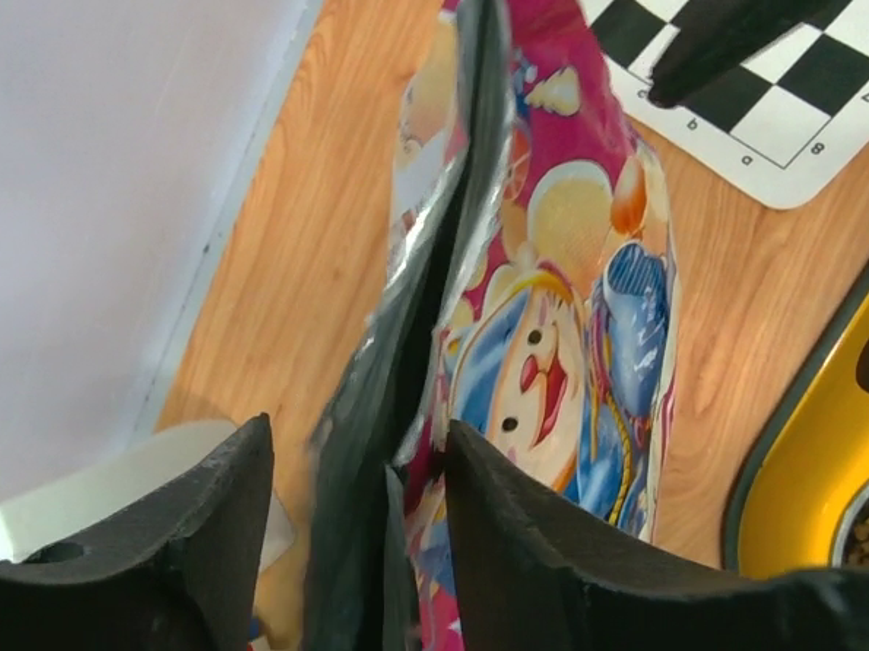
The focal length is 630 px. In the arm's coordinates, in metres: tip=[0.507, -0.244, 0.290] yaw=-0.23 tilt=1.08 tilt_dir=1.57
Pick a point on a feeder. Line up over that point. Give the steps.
Feeder: pixel (865, 431)
Where the gripper would land: (527, 444)
Gap right in the image ≈ 0.166 m
Gap up in the image ≈ 0.006 m
Image right, in the arm's axes = (cos(yaw), sin(yaw)) = (cos(-0.23), sin(-0.23)) = (0.974, -0.228)
Image up, in the arm's axes = (-sin(yaw), cos(yaw)) = (0.228, 0.974)
Move = gap right * image right + gap up * image up = 0.166 * (0.974, -0.228) + 0.006 * (0.228, 0.974) = (0.163, -0.032) m
Goal = tip + move = (0.507, -0.244) + (0.163, -0.032) = (0.670, -0.276) m
Length of the move = sqrt(0.163^2 + (-0.032)^2) = 0.166 m
Already lined up (within 0.02 m)? 0.166 >= 0.02, so no
